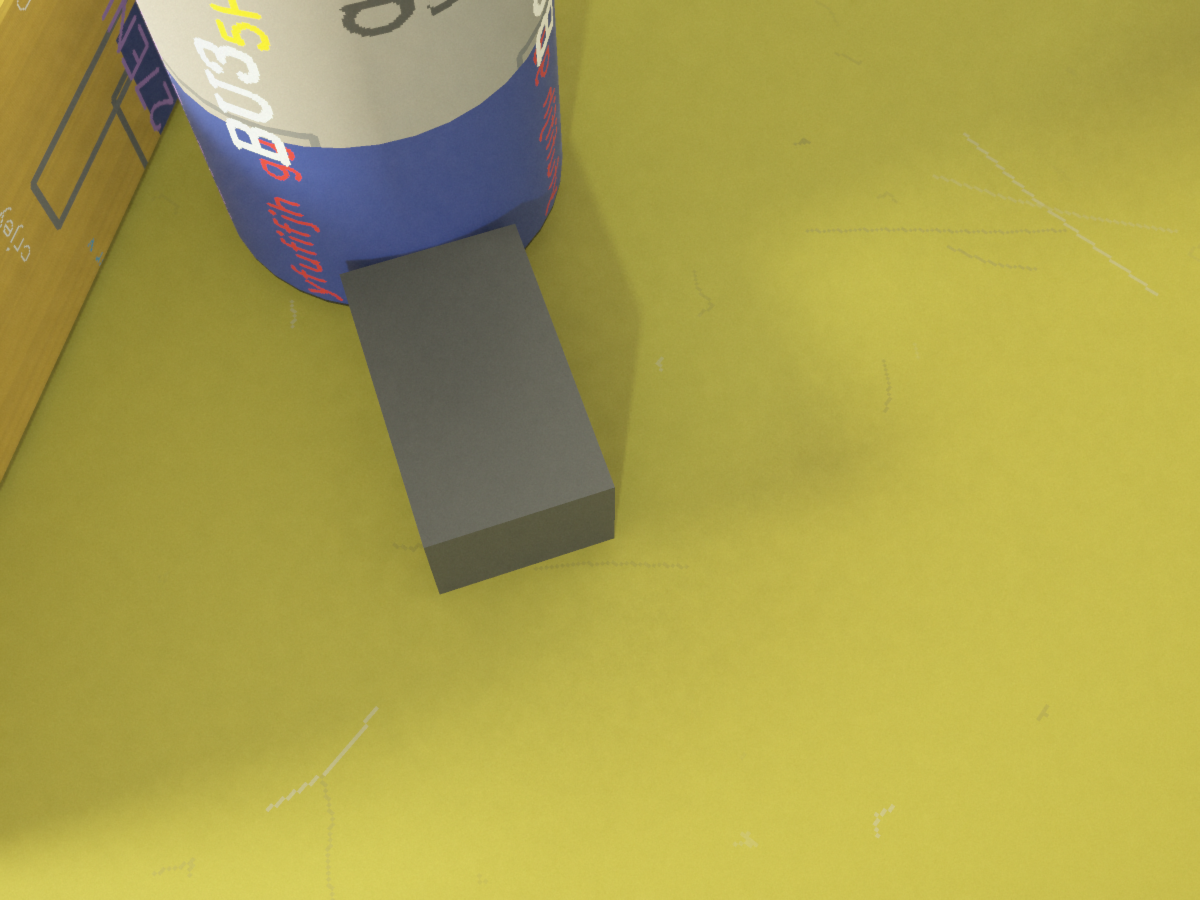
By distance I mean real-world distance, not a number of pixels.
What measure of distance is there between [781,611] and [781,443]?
0.032 metres

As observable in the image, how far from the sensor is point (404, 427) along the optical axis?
0.225 meters

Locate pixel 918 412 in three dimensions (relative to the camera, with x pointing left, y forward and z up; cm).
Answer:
(-5.8, 25.0, 0.7)

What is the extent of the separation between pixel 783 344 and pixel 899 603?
54 mm

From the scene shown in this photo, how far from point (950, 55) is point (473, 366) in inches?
5.06

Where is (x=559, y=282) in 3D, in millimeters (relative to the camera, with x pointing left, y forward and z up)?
(8, 263, 32)

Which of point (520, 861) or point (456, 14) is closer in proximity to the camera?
point (456, 14)

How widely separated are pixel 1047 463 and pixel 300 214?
0.138m

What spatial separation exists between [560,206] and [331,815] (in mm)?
123

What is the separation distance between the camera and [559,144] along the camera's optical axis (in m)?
0.259

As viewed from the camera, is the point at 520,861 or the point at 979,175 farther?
the point at 979,175

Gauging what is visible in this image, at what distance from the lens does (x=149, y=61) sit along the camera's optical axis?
0.264 metres

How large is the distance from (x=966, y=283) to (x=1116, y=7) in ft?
0.258

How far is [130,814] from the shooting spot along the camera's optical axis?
221 mm

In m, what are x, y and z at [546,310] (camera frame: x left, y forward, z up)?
(0.009, 0.234, 0.024)

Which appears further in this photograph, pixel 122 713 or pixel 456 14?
pixel 122 713

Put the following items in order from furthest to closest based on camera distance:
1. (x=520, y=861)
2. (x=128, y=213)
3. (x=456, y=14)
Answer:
(x=128, y=213)
(x=520, y=861)
(x=456, y=14)

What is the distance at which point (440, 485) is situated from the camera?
0.221m

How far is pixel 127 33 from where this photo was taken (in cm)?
25.3

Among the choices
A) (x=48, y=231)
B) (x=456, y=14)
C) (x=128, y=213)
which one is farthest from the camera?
(x=128, y=213)

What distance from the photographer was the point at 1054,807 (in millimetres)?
220

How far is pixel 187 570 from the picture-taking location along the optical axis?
23.9 cm

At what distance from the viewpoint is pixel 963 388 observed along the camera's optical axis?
0.252 metres
